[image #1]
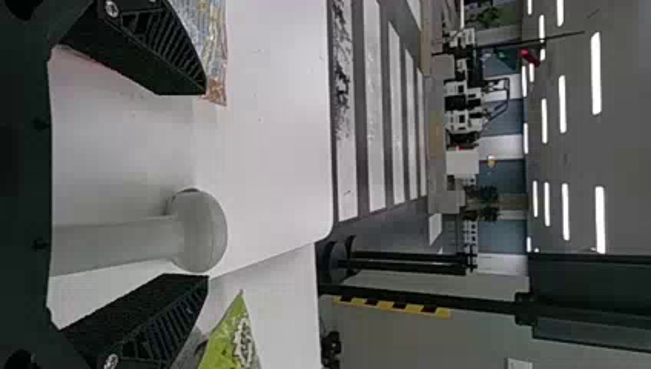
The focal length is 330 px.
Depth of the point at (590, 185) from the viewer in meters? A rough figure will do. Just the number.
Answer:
5.7
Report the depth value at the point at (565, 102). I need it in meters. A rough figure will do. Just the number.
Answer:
7.1
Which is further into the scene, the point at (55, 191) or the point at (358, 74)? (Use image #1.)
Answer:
point at (358, 74)
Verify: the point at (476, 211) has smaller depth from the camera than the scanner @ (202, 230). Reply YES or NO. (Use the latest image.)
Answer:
NO
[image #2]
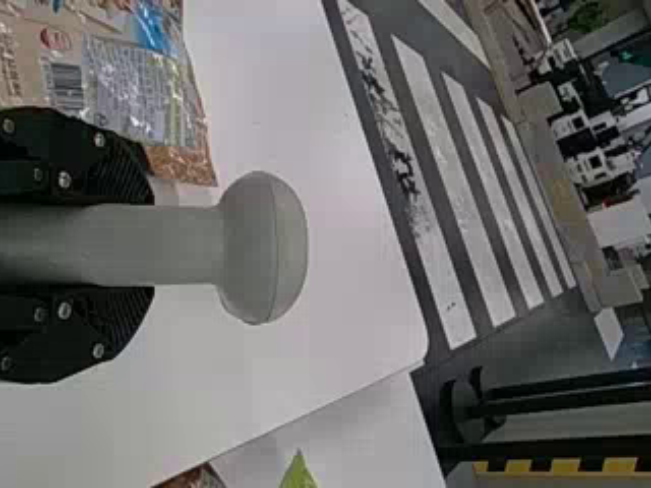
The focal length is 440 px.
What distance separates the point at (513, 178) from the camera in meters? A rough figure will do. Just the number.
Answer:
4.9
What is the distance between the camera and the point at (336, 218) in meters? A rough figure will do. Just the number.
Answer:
0.5
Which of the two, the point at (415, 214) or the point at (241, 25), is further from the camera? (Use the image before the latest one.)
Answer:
point at (415, 214)
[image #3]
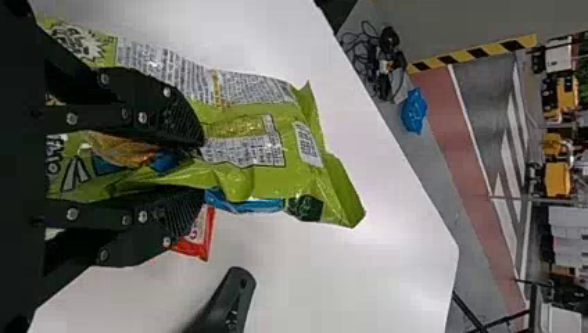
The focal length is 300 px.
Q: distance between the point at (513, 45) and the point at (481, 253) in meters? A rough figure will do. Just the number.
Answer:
3.2
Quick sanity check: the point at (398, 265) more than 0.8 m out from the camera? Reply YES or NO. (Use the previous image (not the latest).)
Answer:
NO
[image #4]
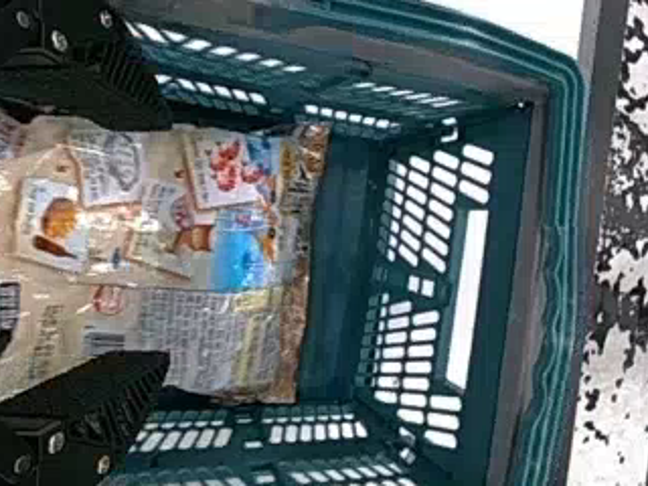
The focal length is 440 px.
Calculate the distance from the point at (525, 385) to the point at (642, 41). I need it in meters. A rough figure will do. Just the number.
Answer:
1.7
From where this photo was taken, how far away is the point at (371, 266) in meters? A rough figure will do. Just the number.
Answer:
0.3
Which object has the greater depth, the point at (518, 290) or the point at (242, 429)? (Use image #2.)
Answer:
point at (518, 290)
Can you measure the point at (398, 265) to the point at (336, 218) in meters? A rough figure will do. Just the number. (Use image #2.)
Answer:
0.1
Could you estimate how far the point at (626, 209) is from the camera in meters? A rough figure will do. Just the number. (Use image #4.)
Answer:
1.5
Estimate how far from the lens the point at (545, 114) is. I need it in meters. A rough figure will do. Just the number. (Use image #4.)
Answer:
0.2
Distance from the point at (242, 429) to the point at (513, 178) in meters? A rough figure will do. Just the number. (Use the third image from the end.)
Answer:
5.1
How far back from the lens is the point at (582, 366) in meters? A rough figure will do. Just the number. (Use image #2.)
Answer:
4.4
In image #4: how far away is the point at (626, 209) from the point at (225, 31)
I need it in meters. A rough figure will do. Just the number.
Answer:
1.7
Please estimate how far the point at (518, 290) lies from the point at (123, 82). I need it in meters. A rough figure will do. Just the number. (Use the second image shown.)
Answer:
3.8
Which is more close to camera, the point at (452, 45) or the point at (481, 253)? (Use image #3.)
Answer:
point at (452, 45)
